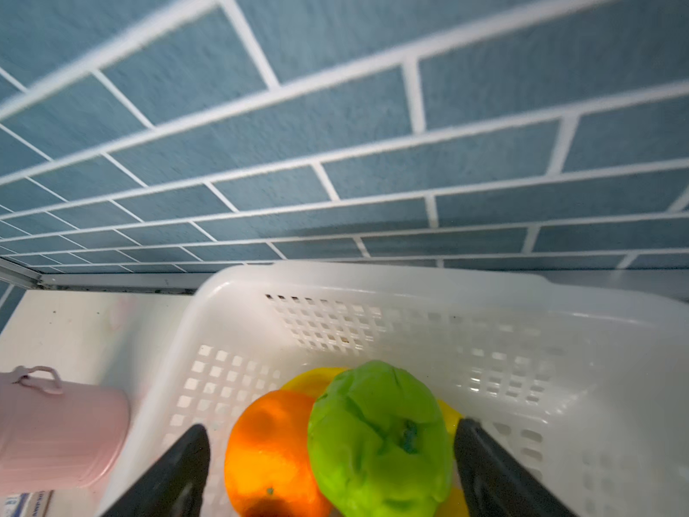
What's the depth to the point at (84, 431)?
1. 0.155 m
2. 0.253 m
2

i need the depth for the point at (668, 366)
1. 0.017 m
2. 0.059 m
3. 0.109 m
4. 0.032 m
3

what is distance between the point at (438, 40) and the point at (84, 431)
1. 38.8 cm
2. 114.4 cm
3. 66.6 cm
1

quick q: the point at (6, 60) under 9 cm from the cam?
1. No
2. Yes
1

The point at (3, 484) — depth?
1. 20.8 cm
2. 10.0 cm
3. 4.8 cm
1

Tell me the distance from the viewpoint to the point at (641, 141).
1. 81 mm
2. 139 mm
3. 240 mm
2

